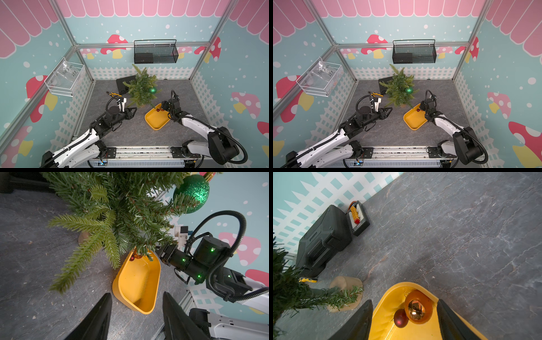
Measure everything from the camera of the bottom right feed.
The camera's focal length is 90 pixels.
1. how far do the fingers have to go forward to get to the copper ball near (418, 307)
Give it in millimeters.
34 mm.
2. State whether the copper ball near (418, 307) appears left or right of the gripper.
Right.
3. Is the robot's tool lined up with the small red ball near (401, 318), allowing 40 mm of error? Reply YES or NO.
NO.
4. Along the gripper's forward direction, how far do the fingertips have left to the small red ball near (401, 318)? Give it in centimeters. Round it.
4 cm.
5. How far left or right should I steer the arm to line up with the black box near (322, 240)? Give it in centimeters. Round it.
28 cm left.
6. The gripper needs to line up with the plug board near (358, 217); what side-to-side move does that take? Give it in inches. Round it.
7 in left.
